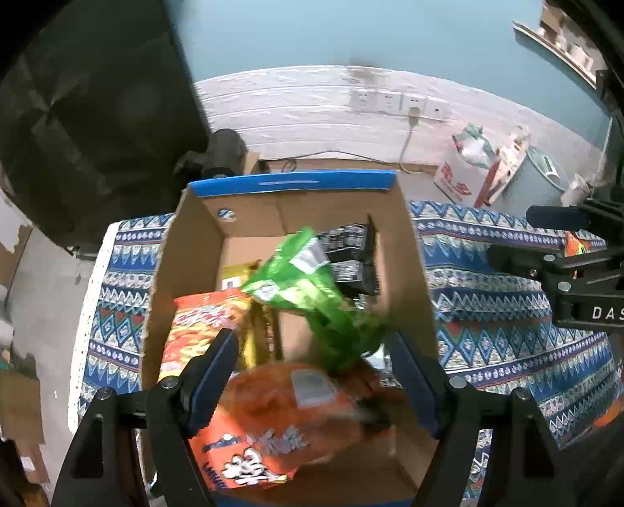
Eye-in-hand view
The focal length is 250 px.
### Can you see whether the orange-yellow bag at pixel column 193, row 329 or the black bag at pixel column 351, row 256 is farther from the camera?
Of the orange-yellow bag at pixel column 193, row 329 and the black bag at pixel column 351, row 256, the one with the larger depth is the black bag.

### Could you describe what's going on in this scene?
An open cardboard box holding several colourful snack-like packets sits on a patterned cloth, with black gripper parts reaching in from the lower edge. Behind it are a blue wall with a white brick-patterned lower section, some power sockets and a bin. A large black sheet-like object fills the upper left.

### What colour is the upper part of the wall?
Light blue

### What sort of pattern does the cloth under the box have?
Geometric bands with diamonds and zigzags

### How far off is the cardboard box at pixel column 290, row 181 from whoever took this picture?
Along the camera's viewing axis, the cardboard box at pixel column 290, row 181 is 246mm out.

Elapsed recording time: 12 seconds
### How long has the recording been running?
The recording has been running for 12 seconds.

